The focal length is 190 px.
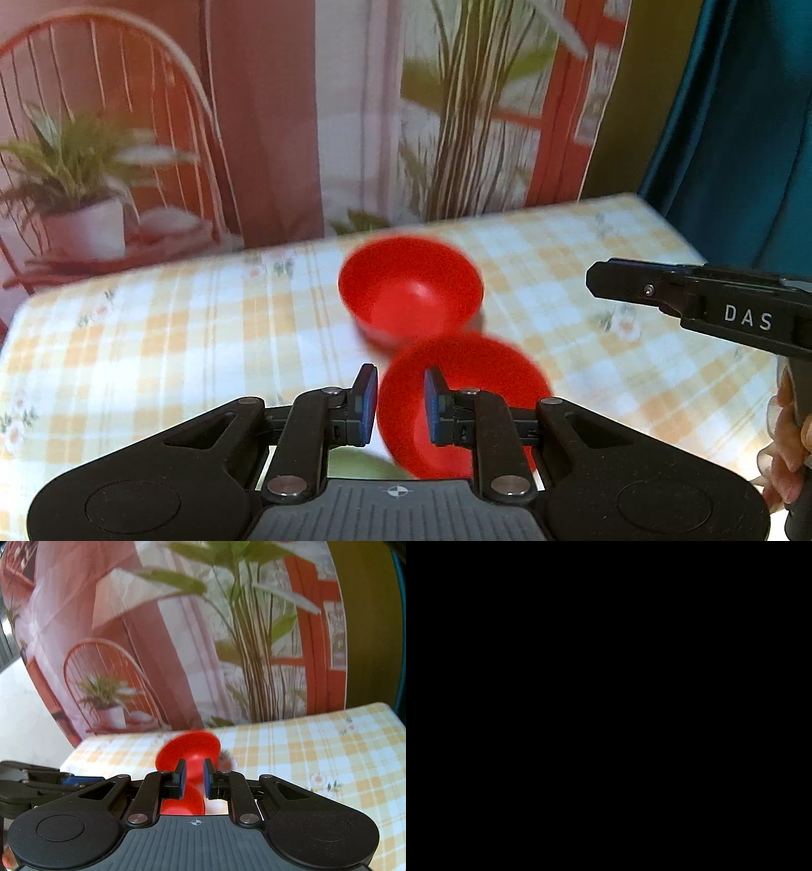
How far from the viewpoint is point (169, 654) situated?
17.61 inches

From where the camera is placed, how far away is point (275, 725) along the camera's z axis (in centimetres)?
38.9

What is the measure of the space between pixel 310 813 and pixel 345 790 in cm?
24.4

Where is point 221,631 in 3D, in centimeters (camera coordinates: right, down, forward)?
(5.8, -18.7, 37.6)

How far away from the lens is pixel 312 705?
0.388 metres

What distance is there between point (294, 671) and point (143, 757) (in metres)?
0.399

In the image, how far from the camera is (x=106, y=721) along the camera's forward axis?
2.248 feet

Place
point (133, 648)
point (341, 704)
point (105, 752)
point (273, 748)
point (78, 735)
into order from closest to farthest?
1. point (273, 748)
2. point (341, 704)
3. point (133, 648)
4. point (105, 752)
5. point (78, 735)

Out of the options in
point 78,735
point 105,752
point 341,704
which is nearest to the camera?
point 341,704

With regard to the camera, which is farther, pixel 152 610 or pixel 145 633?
pixel 145 633

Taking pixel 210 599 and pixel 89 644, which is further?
pixel 89 644

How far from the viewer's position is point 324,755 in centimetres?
26.7

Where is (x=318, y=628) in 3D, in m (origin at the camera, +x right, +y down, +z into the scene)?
(0.252, -0.184, 0.295)

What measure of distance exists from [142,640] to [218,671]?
20.7 centimetres

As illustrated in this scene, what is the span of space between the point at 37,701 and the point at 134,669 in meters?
0.873

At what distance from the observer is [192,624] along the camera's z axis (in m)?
0.384

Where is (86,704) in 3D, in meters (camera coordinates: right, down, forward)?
(-0.430, -0.055, 0.669)

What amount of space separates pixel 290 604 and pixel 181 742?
0.357m

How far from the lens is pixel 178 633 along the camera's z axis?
405 millimetres

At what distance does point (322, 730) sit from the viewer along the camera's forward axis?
318 millimetres

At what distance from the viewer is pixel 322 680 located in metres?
0.352

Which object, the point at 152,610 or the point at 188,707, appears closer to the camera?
the point at 152,610

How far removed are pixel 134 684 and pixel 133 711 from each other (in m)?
0.108
